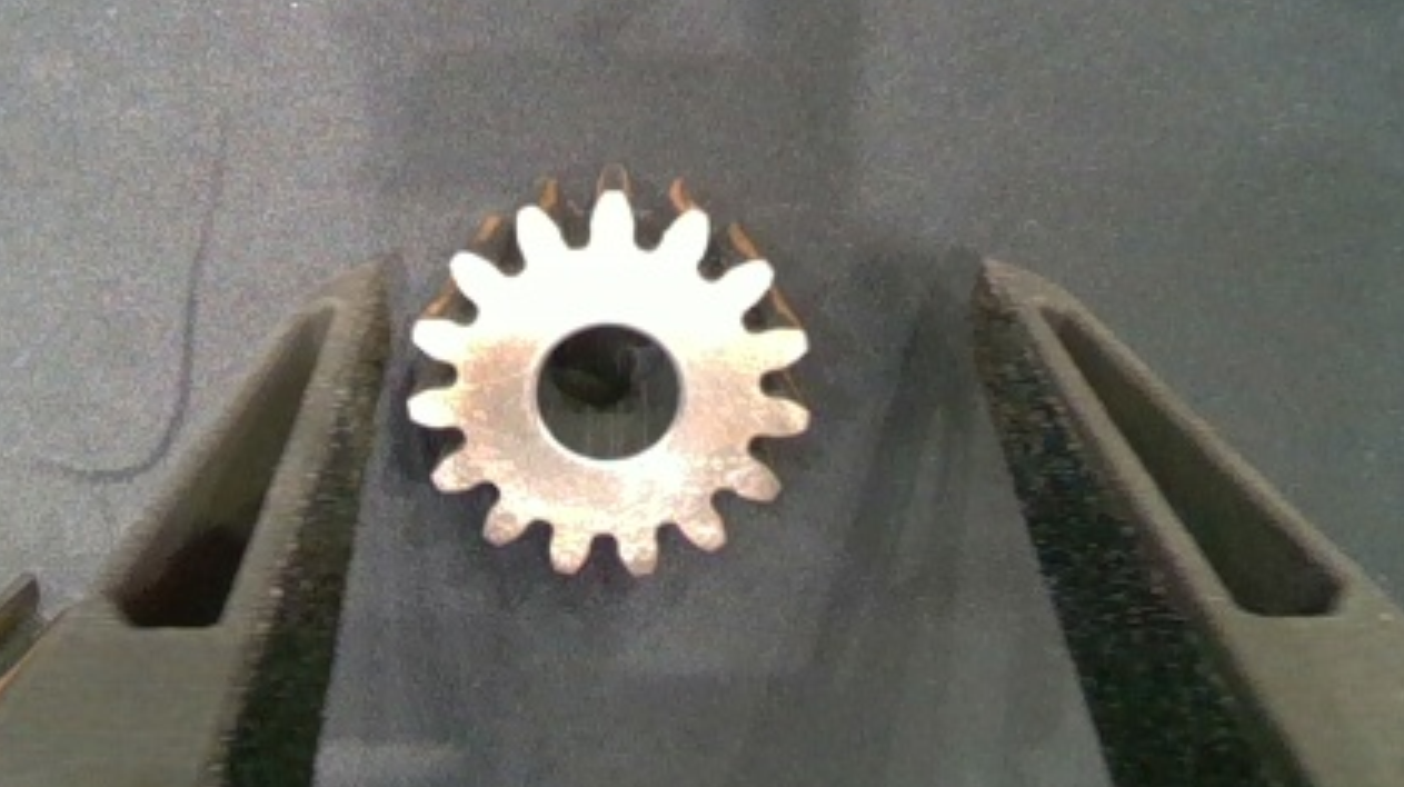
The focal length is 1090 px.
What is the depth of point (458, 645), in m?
0.15
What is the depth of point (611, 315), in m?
0.11
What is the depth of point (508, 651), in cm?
15.0
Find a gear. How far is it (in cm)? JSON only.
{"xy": [588, 288], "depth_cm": 10.8}
